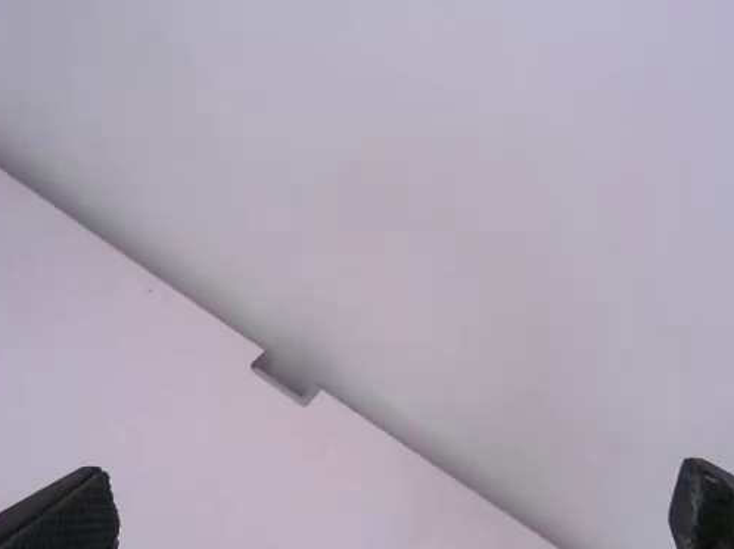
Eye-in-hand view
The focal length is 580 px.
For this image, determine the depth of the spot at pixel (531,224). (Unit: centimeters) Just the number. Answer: 43.6
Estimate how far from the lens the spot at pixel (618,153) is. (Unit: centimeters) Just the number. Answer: 39.3
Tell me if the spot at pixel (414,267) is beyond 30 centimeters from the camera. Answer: Yes.
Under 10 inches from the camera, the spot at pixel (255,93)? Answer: No.
